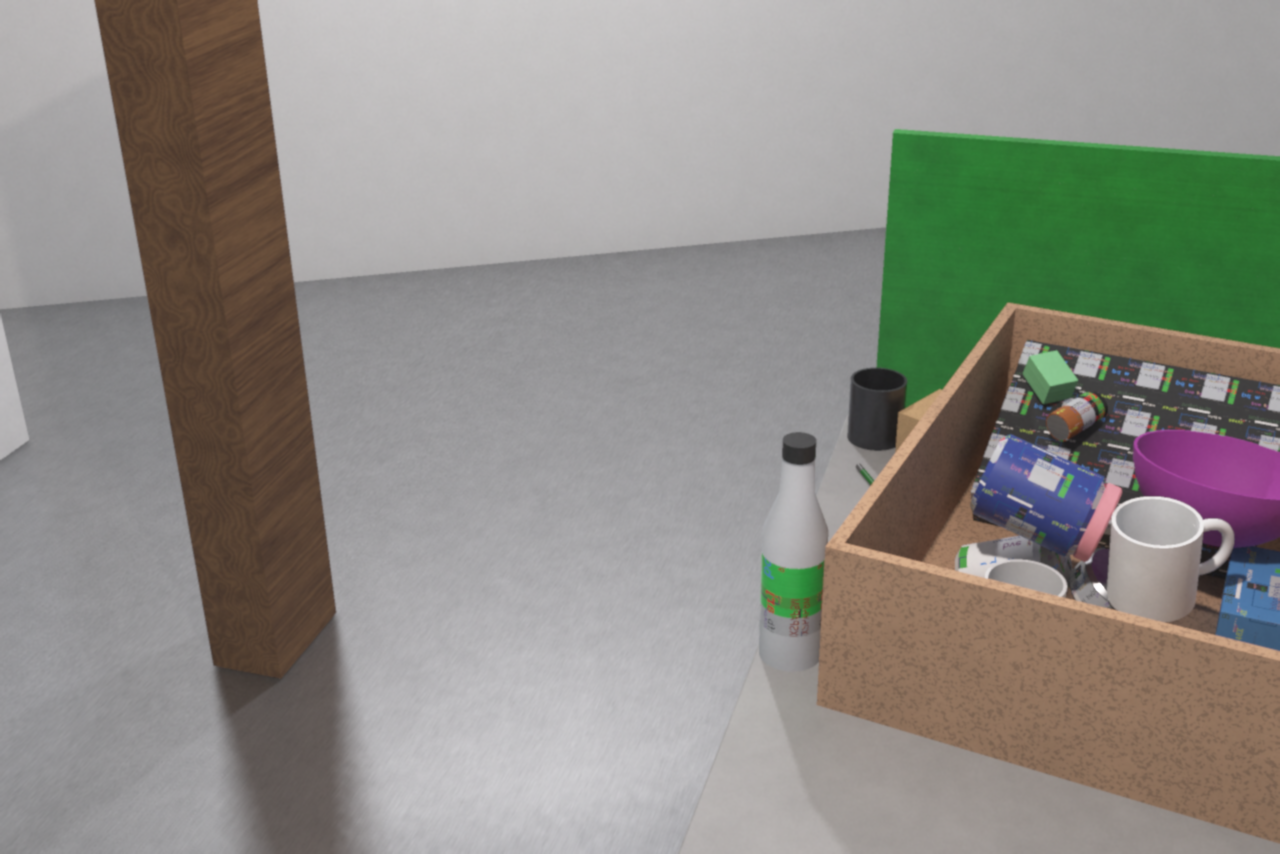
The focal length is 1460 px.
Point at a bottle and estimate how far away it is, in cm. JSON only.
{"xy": [793, 563], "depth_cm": 132.3}
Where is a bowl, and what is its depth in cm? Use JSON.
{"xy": [1217, 471], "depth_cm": 150.6}
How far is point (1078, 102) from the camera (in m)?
4.833
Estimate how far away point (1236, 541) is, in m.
1.386
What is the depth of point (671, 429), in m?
3.607
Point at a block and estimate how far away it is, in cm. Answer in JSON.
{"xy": [1050, 377], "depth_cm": 159.3}
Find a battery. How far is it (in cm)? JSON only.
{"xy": [1076, 415], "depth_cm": 154.9}
